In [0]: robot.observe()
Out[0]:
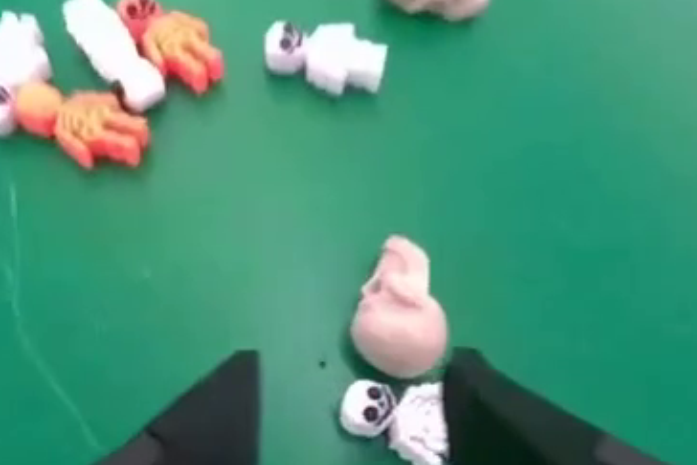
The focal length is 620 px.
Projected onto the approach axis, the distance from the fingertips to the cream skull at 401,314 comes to 2.6 centimeters.
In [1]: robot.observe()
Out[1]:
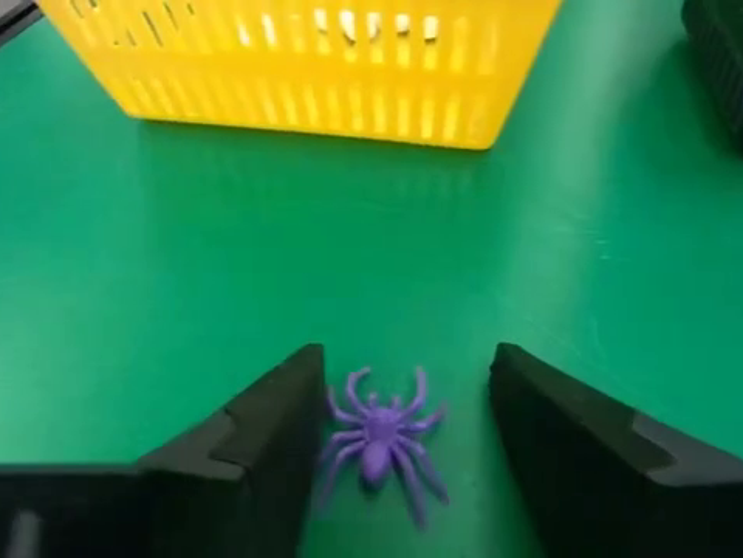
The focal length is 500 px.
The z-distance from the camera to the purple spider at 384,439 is 9.8 centimeters.
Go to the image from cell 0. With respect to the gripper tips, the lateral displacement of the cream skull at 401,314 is 1.2 centimeters right.
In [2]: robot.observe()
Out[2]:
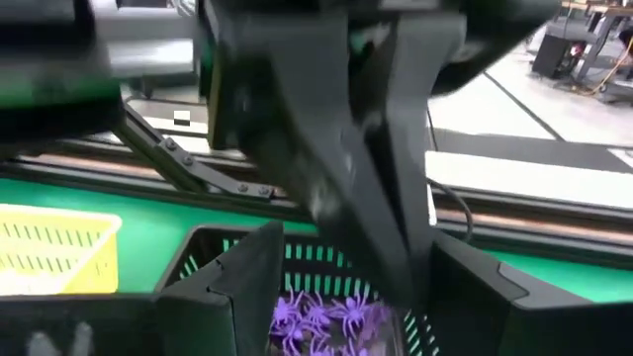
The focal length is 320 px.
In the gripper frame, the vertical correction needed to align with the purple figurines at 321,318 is 9.8 centimeters down.
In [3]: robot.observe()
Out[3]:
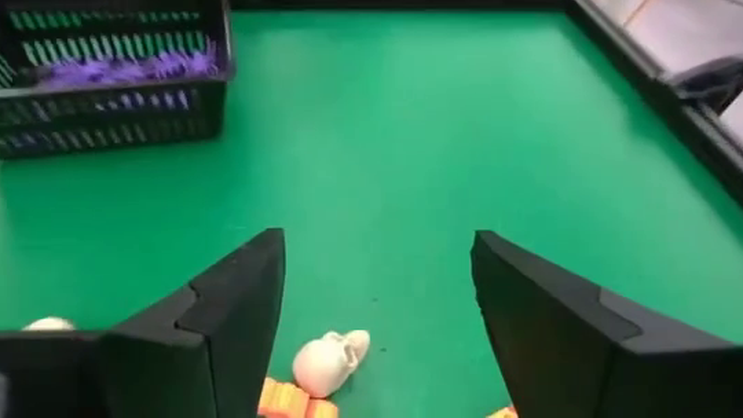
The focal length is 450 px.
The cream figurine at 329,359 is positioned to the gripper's left.
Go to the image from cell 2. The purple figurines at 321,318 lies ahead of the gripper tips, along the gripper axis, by 6.2 centimeters.
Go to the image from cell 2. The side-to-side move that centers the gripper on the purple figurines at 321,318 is 0.9 centimeters left.
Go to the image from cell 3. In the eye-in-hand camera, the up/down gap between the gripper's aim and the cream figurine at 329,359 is 7.1 centimeters down.
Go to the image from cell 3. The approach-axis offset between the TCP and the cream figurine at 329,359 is 3.8 centimeters.
